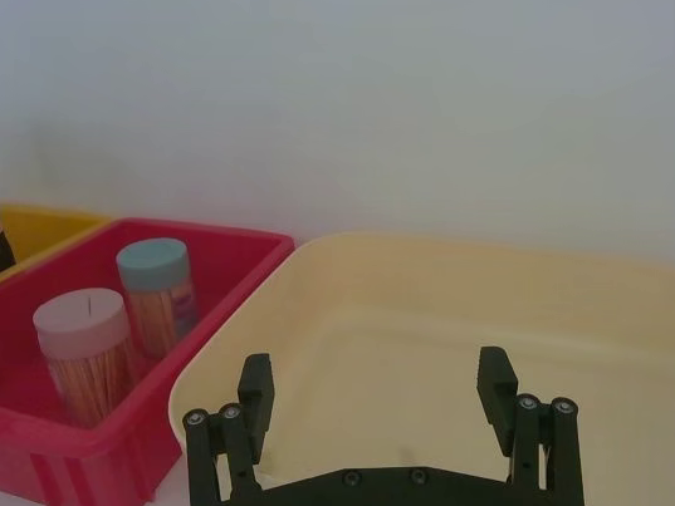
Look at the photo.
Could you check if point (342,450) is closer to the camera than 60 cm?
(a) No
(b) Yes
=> b
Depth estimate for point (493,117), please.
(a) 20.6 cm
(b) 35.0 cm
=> b
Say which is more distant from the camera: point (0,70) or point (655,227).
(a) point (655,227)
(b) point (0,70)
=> b
